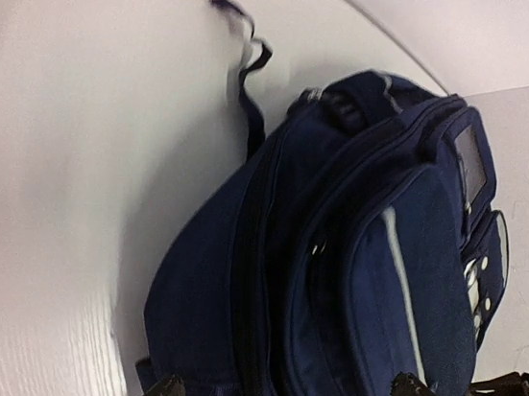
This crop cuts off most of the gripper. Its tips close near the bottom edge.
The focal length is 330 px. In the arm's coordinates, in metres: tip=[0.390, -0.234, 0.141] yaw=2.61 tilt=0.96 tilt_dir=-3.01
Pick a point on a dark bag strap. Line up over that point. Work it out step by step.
Dark bag strap: pixel (249, 105)
Where the gripper would land: (160, 332)
Offset right in the image ≈ 0.081 m
Offset up in the image ≈ 0.159 m
Image right, in the arm's axes = (cos(yaw), sin(yaw)) = (cos(2.61), sin(2.61)) = (-0.862, 0.507)
Image up, in the arm's axes = (-sin(yaw), cos(yaw)) = (-0.507, -0.862)
Move = offset right × image right + offset up × image up = 0.081 × (-0.862, 0.507) + 0.159 × (-0.507, -0.862) = (-0.150, -0.096) m
New position = tip + move = (0.390, -0.234) + (-0.150, -0.096) = (0.240, -0.330) m
Distance to move = √((-0.150)² + (-0.096)²) = 0.178 m
Lined up to begin with (within 0.02 m)? 0.178 ≥ 0.02, so no
